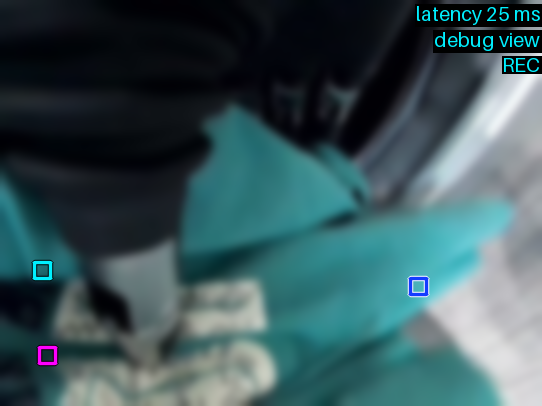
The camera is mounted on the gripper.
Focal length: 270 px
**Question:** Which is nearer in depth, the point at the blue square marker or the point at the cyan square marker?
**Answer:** The point at the cyan square marker

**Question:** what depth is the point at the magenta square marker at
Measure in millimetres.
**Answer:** 89 millimetres

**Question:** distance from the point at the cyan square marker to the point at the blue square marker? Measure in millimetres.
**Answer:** 152 millimetres

